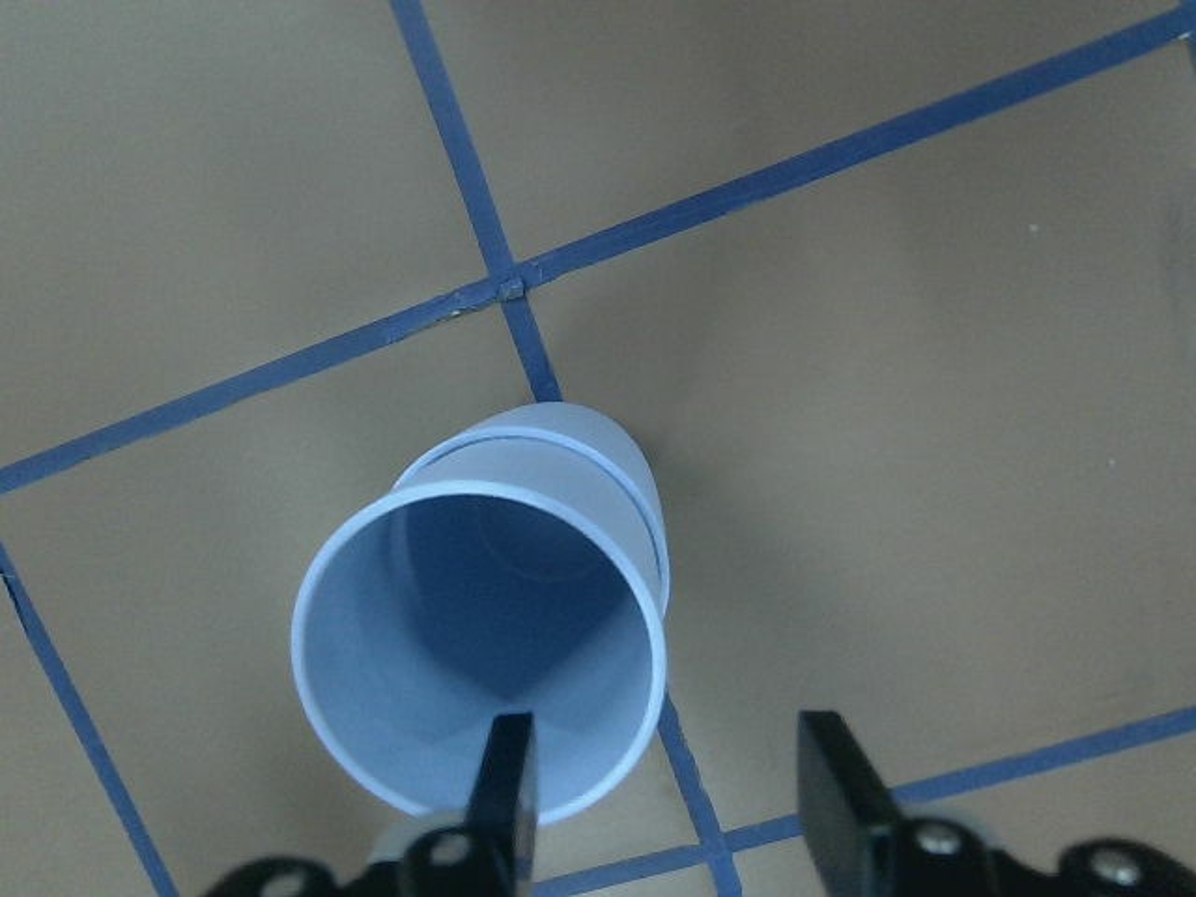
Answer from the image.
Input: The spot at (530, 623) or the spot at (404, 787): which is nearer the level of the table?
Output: spot at (530, 623)
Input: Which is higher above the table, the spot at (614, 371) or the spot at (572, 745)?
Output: spot at (572, 745)
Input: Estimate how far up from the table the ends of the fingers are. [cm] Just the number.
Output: 16.6
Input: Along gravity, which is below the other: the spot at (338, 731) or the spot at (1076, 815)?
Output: spot at (1076, 815)
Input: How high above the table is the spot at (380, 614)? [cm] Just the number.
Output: 10.9
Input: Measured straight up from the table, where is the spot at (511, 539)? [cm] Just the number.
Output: 1.6
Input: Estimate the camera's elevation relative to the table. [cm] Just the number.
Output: 31.1
